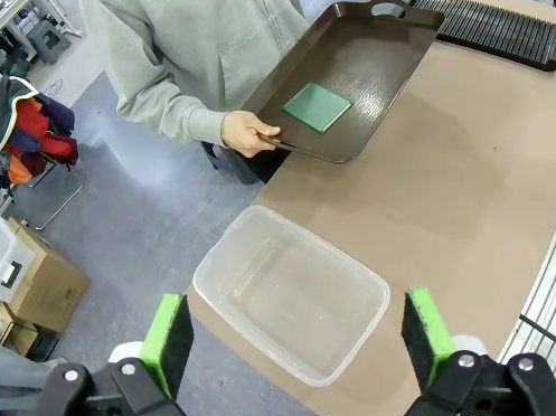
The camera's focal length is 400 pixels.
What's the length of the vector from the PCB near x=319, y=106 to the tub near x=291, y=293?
14.3 inches
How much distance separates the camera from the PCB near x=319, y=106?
29.9 inches
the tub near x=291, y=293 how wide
8.5 inches
